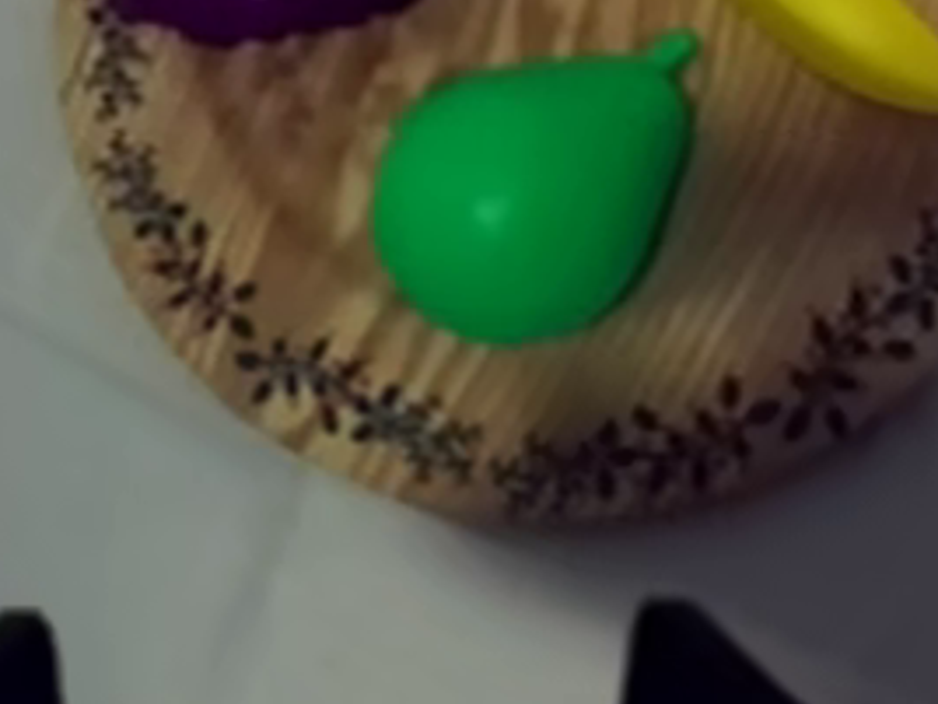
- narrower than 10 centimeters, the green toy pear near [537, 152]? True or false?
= true
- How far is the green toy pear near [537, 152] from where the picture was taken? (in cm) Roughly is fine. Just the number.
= 30
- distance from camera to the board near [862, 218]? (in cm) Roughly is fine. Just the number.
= 31
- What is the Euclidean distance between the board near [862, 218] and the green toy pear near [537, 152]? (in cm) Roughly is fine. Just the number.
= 8
